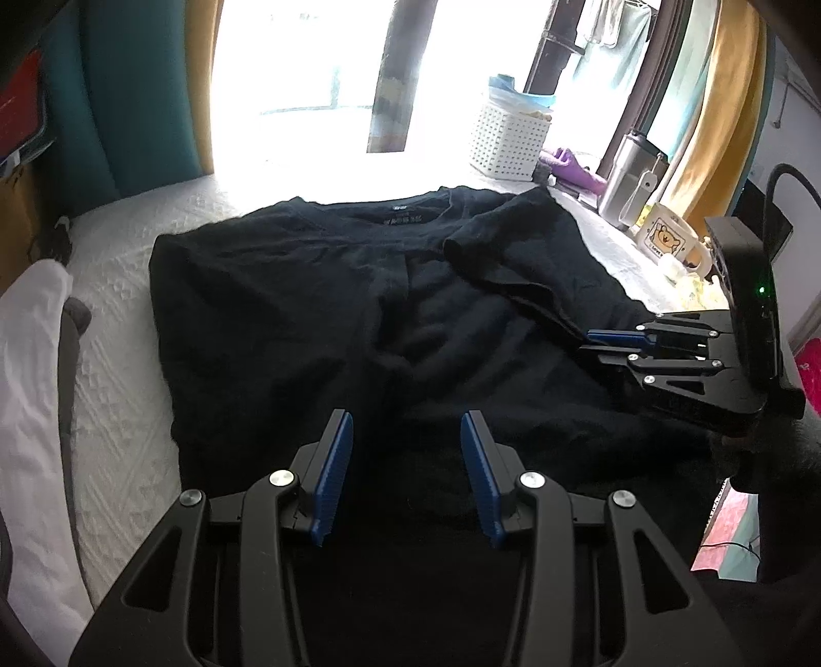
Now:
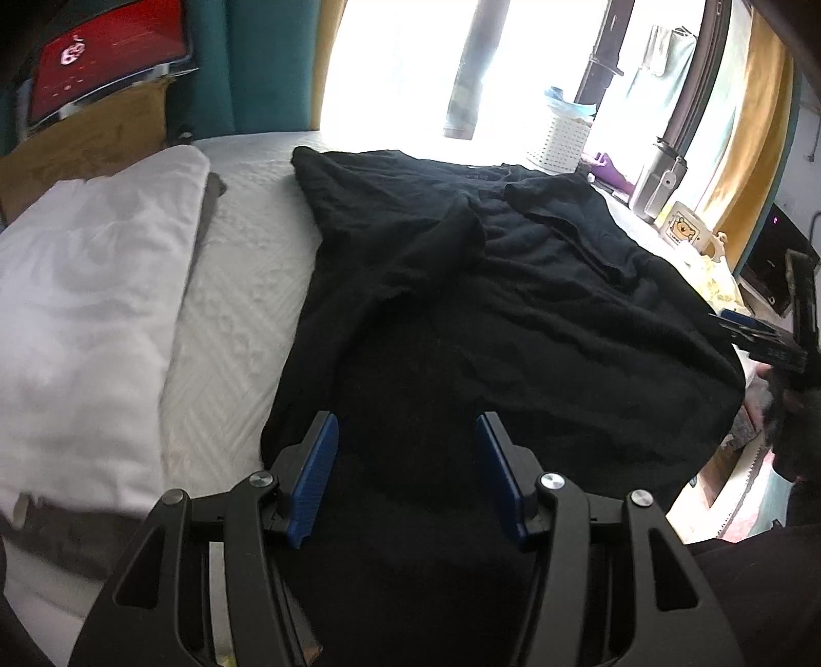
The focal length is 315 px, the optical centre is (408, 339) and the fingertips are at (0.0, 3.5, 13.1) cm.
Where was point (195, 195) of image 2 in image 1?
[50, 363]
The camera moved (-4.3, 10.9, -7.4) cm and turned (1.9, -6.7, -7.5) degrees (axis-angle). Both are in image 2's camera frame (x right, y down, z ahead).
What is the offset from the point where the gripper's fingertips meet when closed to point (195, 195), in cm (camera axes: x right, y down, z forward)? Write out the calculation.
Match in image 1: (50, 363)
Lens distortion: too large to triangulate
Depth ~ 20.0 cm
Right of the camera ~ -18.0 cm
Down from the camera ~ -12.2 cm
Offset = (right, down, depth) - fingertips = (-18.0, -12.2, 20.0) - (0.0, 3.5, 13.1) = (-18.0, -15.7, 6.9) cm
Between the fingers? no
